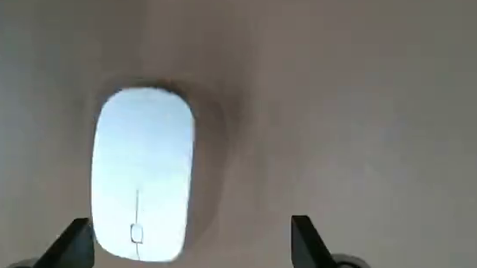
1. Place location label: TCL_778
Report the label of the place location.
The place location label is TCL_778.
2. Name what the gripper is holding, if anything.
Nothing
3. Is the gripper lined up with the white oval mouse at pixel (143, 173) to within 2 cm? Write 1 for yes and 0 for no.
0
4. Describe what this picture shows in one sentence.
A white computer mouse lies on a plain brownish-grey surface, with the dark tips of a gripper visible at the bottom edge.
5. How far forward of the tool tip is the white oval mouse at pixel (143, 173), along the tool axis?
2.6 cm
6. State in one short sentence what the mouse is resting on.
The mouse is on a plain brownish-grey surface.
